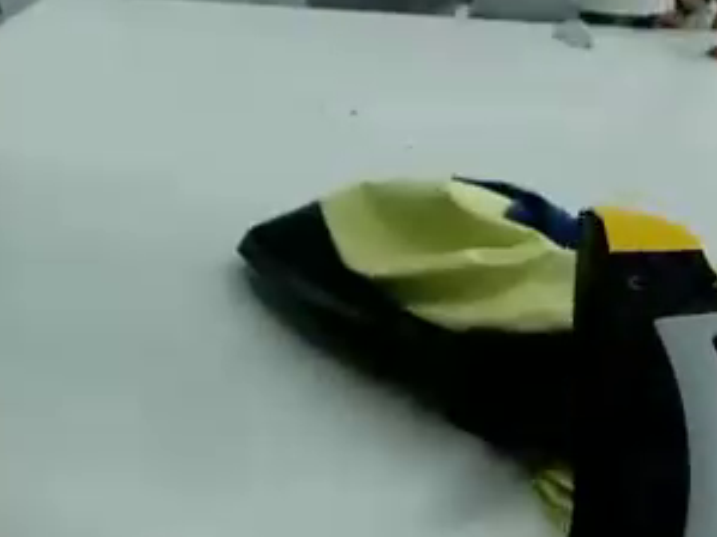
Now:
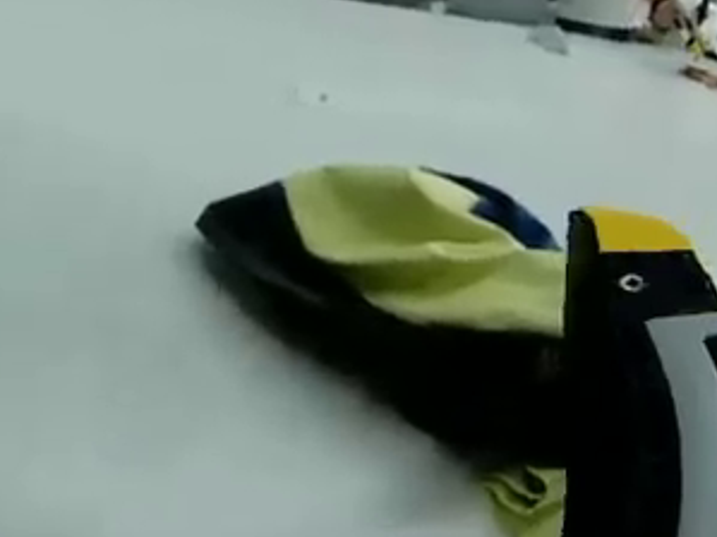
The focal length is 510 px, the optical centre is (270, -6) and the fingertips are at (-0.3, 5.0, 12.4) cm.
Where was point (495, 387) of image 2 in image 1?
[537, 387]
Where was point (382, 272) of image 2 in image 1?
[420, 282]
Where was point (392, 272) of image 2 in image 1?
[429, 281]
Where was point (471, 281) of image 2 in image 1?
[507, 285]
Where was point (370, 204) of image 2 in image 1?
[407, 217]
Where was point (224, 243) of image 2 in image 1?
[267, 266]
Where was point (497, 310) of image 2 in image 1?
[533, 312]
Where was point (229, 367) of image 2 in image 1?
[279, 386]
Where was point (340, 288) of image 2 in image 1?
[381, 301]
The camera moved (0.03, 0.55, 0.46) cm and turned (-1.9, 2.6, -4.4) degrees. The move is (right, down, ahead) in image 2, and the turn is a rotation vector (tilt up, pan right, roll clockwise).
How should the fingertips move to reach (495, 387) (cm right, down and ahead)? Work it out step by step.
Same point in image 1: (537, 387)
Lens distortion: too large to triangulate
Depth by eye ~ 16.7 cm
Right of the camera ~ 10.5 cm
Down from the camera ~ 18.4 cm
Offset = (right, down, depth) - fingertips = (10.5, 18.4, 16.7) - (-0.3, 5.0, 12.4) = (10.8, 13.4, 4.3) cm
Between the fingers? no
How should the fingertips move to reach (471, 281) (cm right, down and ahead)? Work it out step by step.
Same point in image 1: (507, 285)
Lens distortion: too large to triangulate
Depth by eye ~ 22.1 cm
Right of the camera ~ 10.5 cm
Down from the camera ~ 15.1 cm
Offset = (right, down, depth) - fingertips = (10.5, 15.1, 22.1) - (-0.3, 5.0, 12.4) = (10.8, 10.1, 9.7) cm
Between the fingers? no
